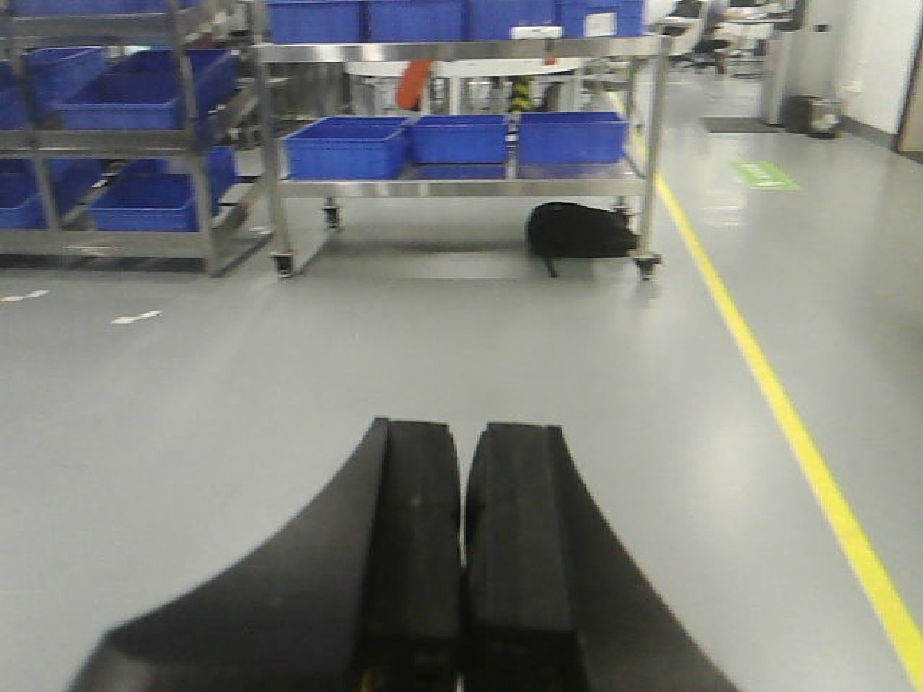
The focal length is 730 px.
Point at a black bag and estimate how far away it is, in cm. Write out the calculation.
Location: (577, 232)
Edges: (526, 245), (625, 219)
Span in pixels = √((625 - 526)² + (245 - 219)²) = 102 px
Actual span ≈ 42.4 cm
Depth = focal length · actual span / span in pixels = 730 · 42.4 / 102 = 303.5 cm
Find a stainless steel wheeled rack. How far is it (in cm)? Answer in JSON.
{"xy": [463, 189], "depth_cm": 269.2}
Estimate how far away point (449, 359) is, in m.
2.190
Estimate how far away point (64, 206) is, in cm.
290.4
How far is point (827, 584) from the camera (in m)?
1.337
